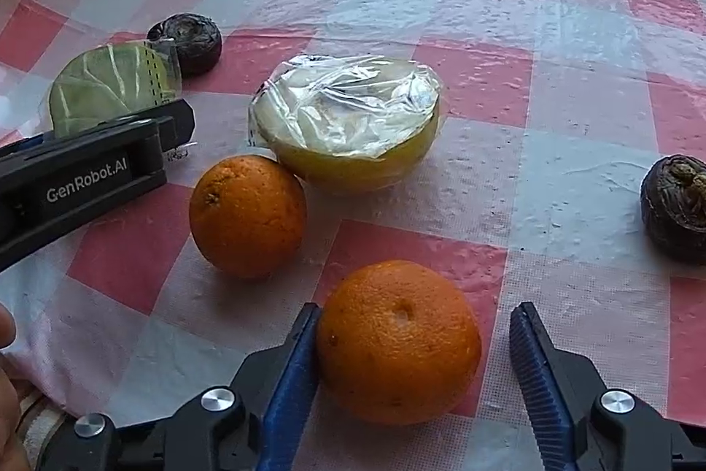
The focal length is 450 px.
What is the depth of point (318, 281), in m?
0.139
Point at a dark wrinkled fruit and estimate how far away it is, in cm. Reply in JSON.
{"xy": [686, 198], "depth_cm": 12.6}
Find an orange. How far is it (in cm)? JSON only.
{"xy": [399, 344], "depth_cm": 9.3}
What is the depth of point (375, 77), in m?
0.148
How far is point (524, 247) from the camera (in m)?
0.142
